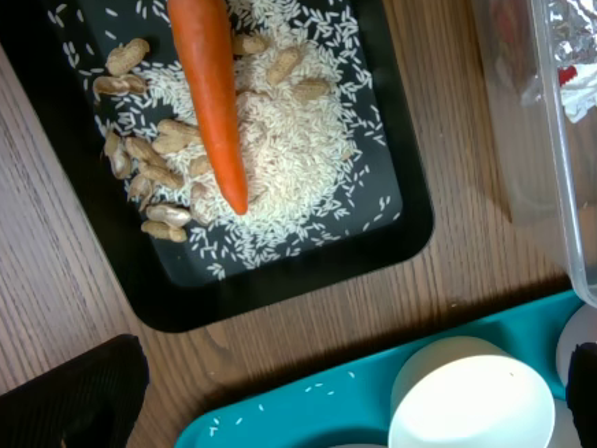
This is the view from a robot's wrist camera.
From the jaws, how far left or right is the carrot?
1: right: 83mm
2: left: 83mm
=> 2
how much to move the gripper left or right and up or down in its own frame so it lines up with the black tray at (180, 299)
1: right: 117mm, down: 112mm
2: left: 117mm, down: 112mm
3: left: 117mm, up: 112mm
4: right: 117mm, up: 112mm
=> 2
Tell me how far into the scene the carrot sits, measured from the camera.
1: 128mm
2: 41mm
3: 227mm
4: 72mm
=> 3
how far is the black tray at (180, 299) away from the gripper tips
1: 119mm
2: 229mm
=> 2
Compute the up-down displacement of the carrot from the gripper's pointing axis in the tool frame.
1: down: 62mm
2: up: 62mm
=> 2
